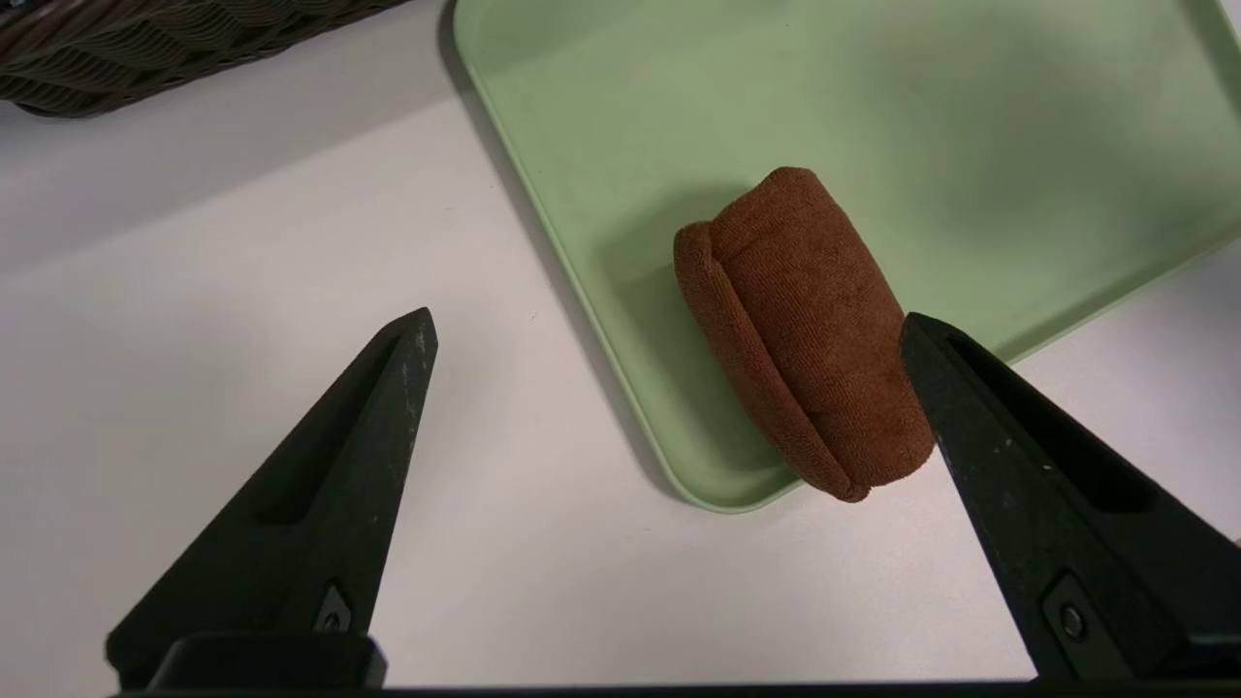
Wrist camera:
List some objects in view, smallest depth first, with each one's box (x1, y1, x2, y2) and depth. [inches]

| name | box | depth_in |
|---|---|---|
| brown folded cloth | [674, 168, 934, 502] | 9.1 |
| light green tray | [455, 0, 1241, 512] | 12.6 |

